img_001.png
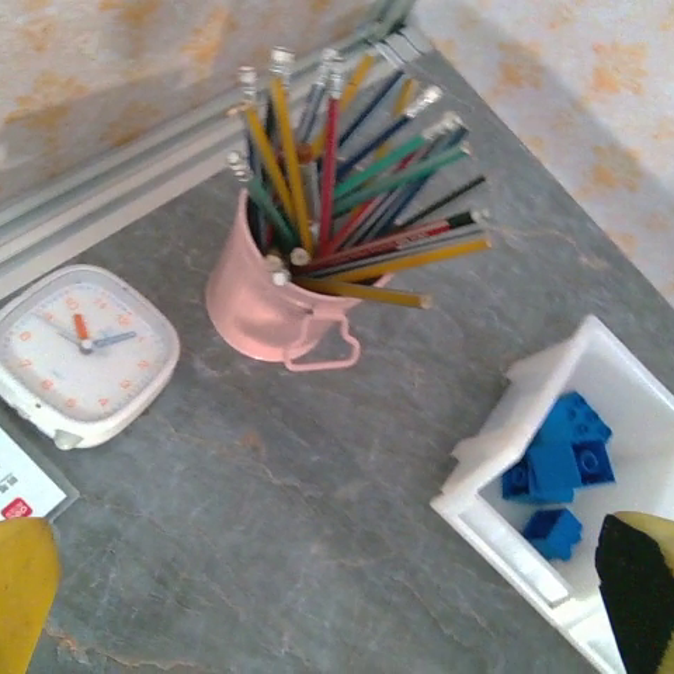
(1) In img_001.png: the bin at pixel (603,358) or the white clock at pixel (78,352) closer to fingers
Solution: white clock
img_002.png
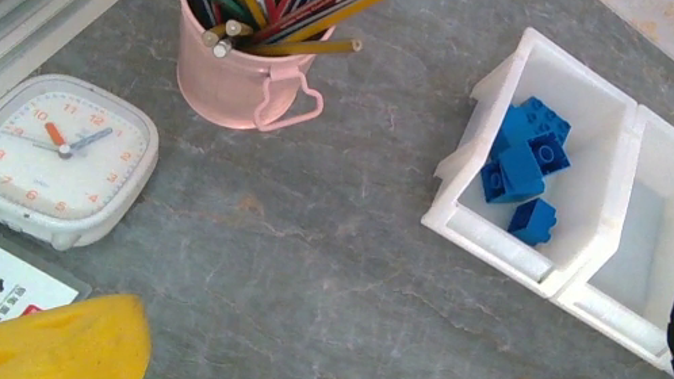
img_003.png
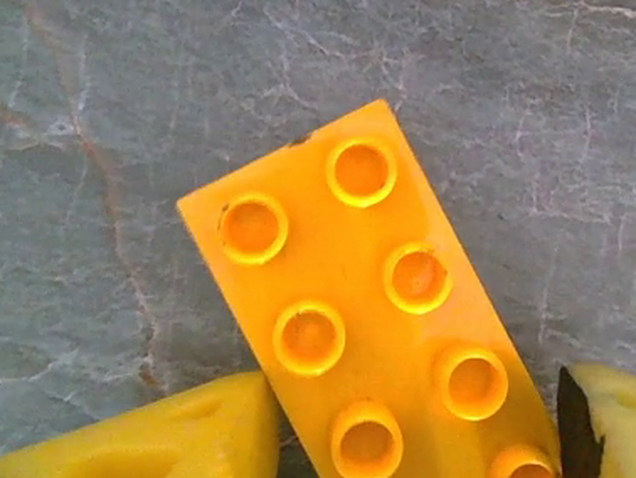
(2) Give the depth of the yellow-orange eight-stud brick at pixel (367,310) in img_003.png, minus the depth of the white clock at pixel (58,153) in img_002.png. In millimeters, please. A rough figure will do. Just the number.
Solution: -232
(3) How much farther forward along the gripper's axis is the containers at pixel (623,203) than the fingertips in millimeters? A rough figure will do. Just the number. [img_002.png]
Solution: 278
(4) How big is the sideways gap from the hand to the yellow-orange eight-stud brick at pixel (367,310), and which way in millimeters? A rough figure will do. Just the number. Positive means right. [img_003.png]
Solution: -8
